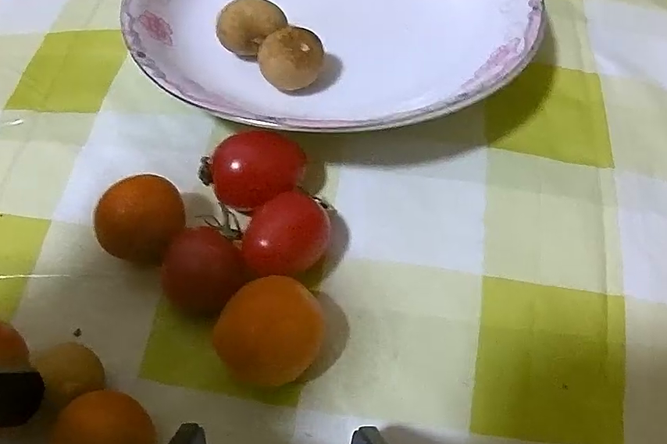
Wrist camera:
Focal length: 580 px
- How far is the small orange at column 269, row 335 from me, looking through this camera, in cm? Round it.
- 17 cm
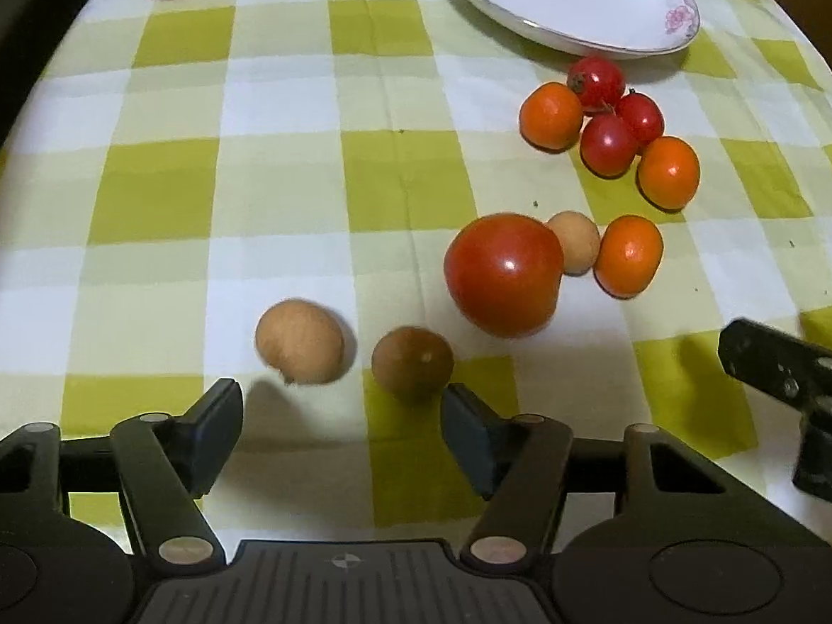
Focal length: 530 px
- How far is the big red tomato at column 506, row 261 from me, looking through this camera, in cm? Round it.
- 17 cm
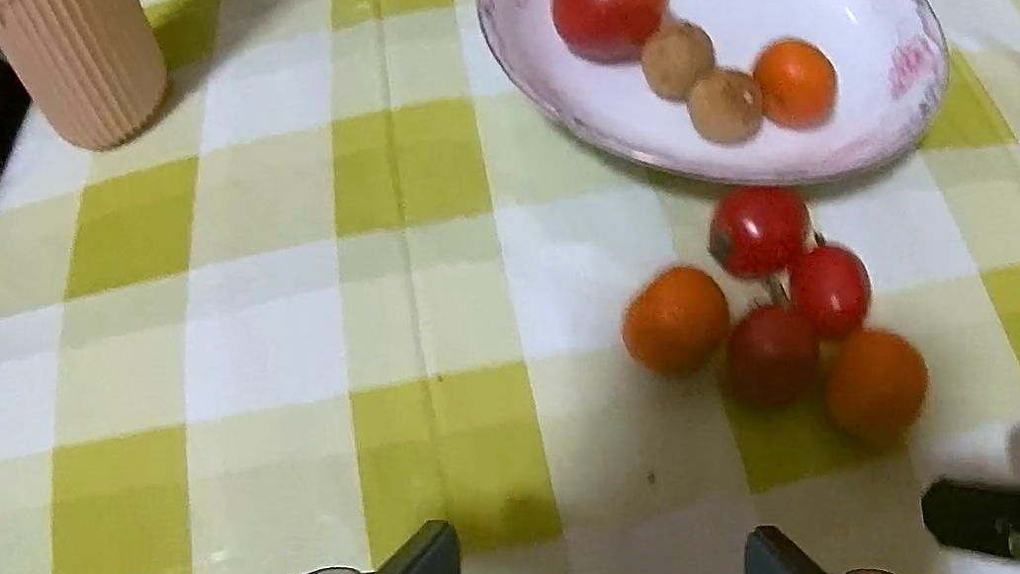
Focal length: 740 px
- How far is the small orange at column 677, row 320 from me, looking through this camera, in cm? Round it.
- 21 cm
